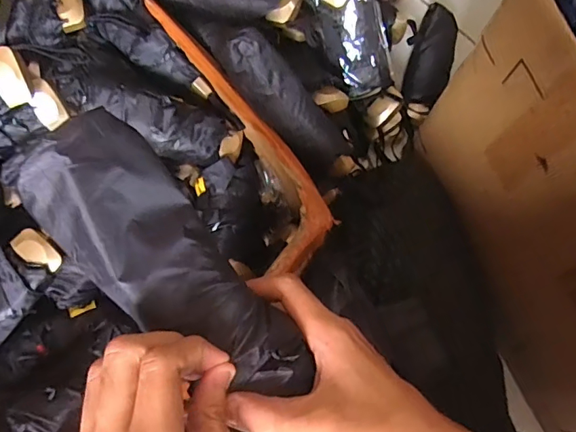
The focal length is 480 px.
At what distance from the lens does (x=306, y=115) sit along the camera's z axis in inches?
18.02

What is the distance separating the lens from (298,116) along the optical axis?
1.485 feet

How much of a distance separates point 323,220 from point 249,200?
13.7 cm

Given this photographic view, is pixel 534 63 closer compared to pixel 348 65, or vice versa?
pixel 534 63

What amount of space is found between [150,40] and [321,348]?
39.3 centimetres

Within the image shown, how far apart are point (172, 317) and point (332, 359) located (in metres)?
0.087

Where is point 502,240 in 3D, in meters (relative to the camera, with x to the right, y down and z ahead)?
(0.216, 0.025, 0.487)

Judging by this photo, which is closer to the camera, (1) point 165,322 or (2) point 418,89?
(1) point 165,322

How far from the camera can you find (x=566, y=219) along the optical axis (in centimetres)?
38.9

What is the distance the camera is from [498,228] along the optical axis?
0.486m

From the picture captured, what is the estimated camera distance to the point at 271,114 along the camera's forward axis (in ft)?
1.505

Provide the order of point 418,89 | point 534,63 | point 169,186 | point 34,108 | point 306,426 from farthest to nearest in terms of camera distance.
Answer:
point 418,89
point 34,108
point 534,63
point 169,186
point 306,426

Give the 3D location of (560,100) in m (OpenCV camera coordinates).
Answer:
(0.201, -0.085, 0.355)

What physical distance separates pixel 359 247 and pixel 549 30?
26.4 cm

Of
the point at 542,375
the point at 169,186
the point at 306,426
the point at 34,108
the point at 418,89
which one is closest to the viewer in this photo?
the point at 306,426

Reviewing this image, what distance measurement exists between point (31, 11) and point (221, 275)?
361 mm

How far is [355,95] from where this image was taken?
56.5 cm

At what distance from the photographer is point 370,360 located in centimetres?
26.6

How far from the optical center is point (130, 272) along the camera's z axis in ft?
0.804

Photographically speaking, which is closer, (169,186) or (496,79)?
(169,186)

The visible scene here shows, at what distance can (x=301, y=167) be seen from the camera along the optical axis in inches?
18.60

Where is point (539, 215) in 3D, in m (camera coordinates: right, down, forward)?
(0.218, -0.001, 0.419)

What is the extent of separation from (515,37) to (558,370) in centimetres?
32.5
